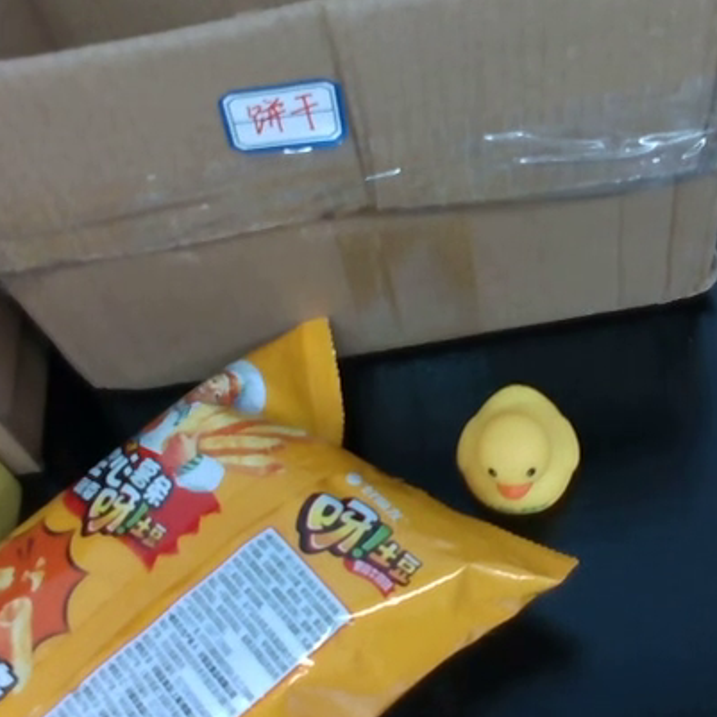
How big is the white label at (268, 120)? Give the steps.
Actual size: about 3.7 cm
Edge pixels: (227, 127), (342, 110)
Size in pixels = sqrt((342 - 227)^2 + (127 - 110)^2) = 116 px
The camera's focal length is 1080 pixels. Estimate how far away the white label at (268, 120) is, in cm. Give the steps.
Distance = focal length * actual size / size in pixels = 1080 * 3.7 / 116 = 34.4 cm
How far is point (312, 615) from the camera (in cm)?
35.1
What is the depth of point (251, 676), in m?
0.343
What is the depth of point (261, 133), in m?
0.353
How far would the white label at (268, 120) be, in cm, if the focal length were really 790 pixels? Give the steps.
Distance = focal length * actual size / size in pixels = 790 * 3.7 / 116 = 25.2 cm
